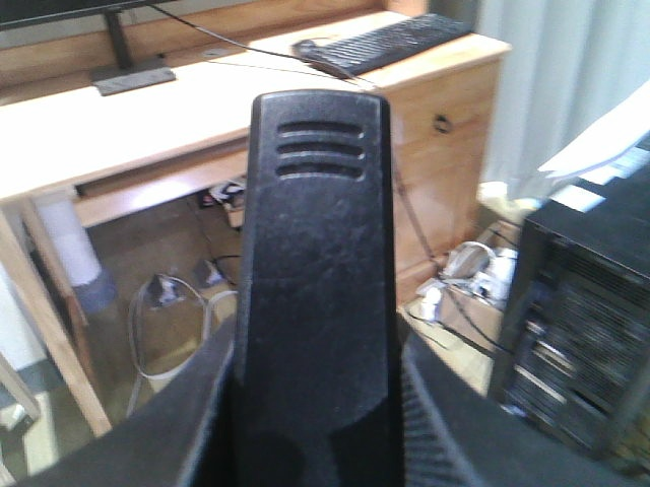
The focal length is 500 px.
> Does the point at (140, 287) appear closer to the camera than the point at (355, 394) in this picture?
a: No
b: Yes
a
> need distance the point at (645, 29) to the point at (355, 394)
a: 9.1 metres
b: 1.5 metres
c: 5.0 metres
d: 2.8 metres
b
> What's the distance from my viewpoint to the point at (117, 344)?
a: 0.7 metres
b: 1.0 metres
c: 1.4 metres
c
